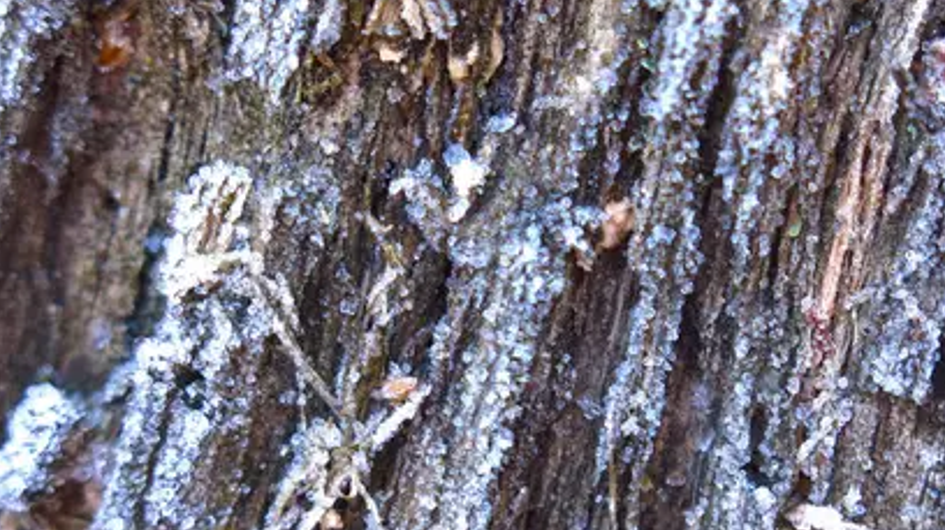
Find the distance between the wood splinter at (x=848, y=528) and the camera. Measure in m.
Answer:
approximately 0.114 metres
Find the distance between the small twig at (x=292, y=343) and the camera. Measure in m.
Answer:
approximately 0.112 metres
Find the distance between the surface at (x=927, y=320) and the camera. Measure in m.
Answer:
approximately 0.110 metres
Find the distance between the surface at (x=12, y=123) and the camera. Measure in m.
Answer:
approximately 0.108 metres
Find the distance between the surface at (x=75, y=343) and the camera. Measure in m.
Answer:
approximately 0.116 metres
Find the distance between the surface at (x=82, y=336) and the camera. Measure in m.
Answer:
approximately 0.116 metres
